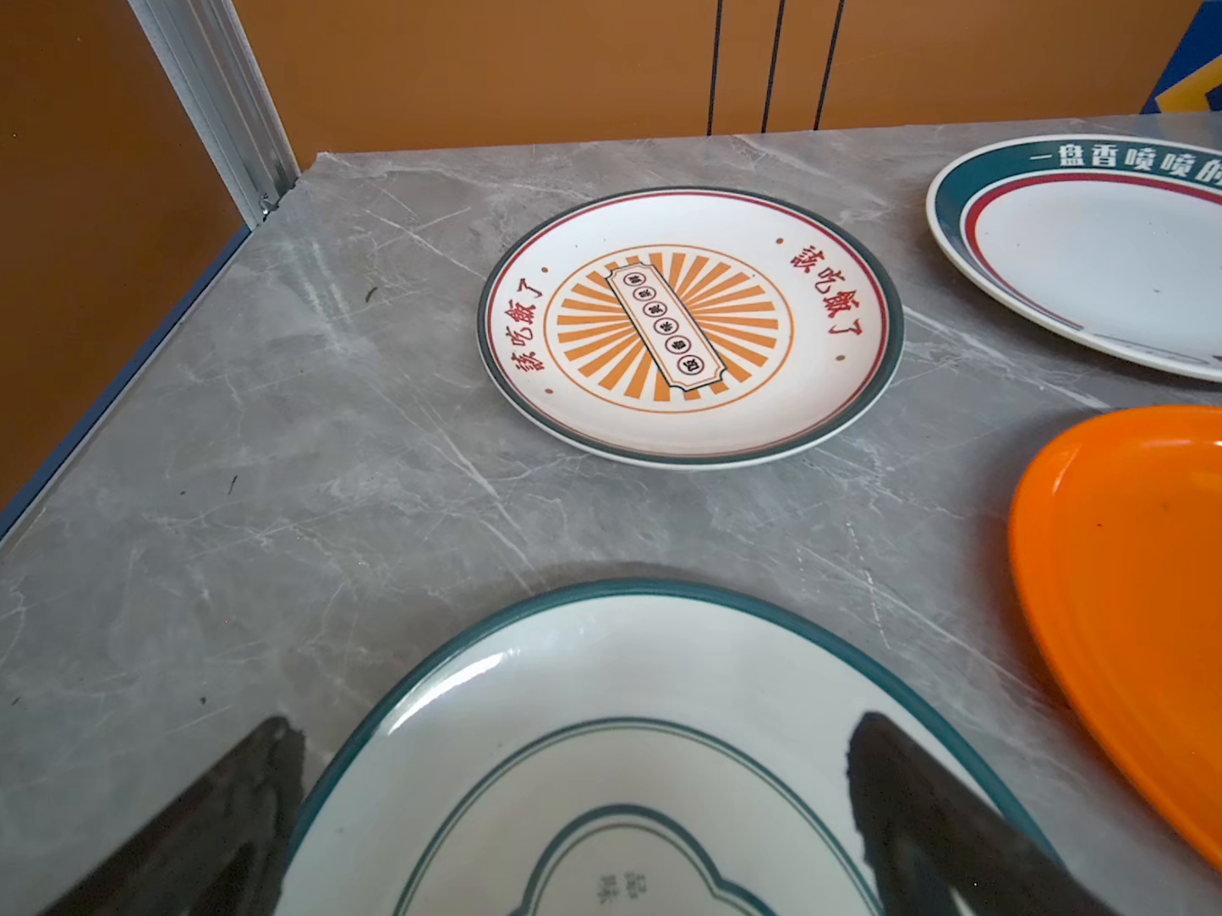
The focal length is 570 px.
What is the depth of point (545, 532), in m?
0.20
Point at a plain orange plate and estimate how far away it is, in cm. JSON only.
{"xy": [1213, 529], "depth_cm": 18.0}
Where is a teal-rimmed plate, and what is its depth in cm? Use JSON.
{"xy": [1207, 266], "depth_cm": 25.7}
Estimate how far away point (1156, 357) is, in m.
0.21
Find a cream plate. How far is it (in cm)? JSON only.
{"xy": [688, 321], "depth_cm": 26.2}
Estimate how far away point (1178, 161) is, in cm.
29.5
